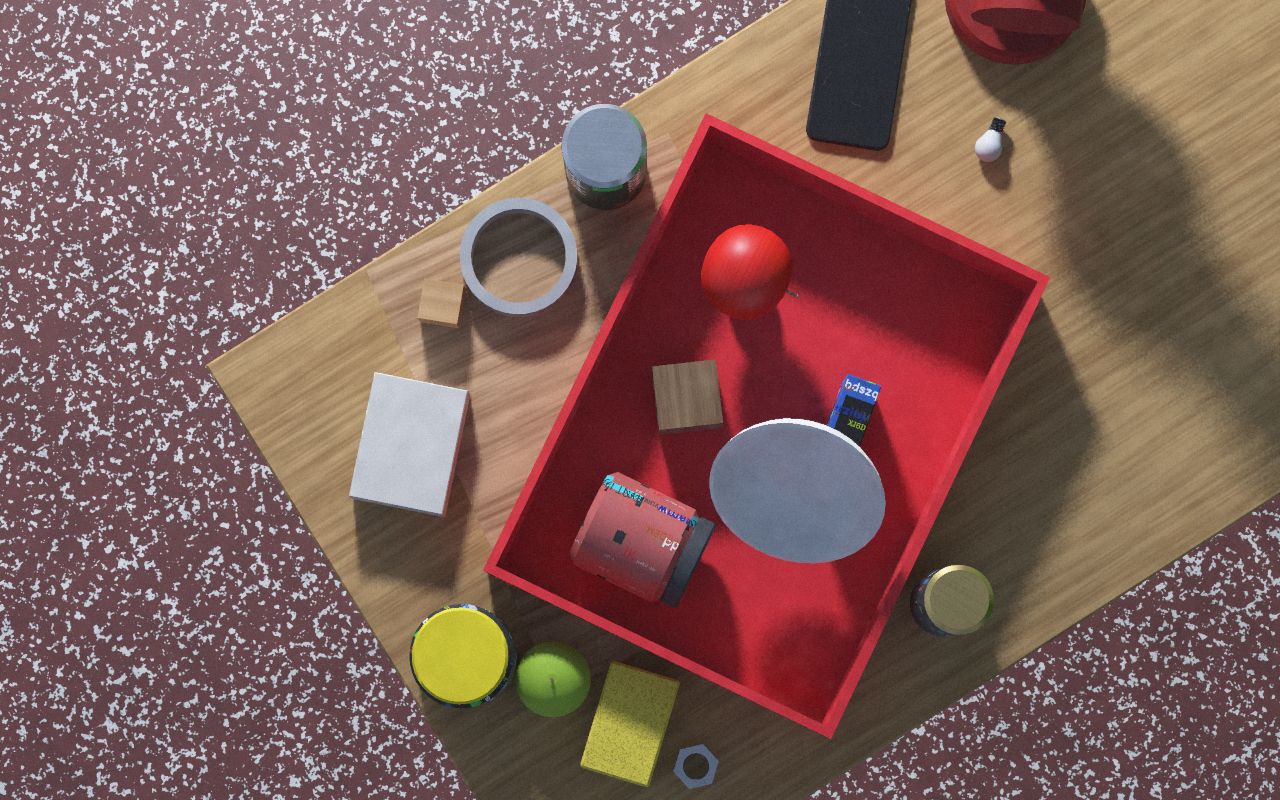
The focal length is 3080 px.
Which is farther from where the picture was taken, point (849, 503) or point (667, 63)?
point (667, 63)

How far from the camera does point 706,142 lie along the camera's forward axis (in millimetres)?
2483

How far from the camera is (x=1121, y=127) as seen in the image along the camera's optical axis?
8.199 ft

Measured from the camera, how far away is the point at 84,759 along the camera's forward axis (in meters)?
3.362

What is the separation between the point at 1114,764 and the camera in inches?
132.31

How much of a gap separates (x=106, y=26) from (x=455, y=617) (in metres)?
1.299

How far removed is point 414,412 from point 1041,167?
0.545 metres

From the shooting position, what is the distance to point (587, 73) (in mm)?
3428

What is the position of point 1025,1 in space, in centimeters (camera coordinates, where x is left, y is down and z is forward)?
(-29.3, -30.3, 234.0)

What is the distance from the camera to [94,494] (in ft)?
11.114

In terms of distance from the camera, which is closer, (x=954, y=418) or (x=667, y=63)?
(x=954, y=418)

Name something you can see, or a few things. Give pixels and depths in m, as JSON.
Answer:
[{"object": "nut", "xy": [707, 776], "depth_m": 2.437}, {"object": "can", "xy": [952, 601], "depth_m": 2.332}]

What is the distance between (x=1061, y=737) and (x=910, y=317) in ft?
3.320

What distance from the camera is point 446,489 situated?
7.994ft

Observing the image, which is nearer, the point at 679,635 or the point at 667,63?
the point at 679,635

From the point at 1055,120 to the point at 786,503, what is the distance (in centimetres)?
38.9

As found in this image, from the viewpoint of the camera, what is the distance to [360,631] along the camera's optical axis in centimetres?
337.4

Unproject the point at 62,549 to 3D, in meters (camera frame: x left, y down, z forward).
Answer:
(0.635, 0.164, 3.382)
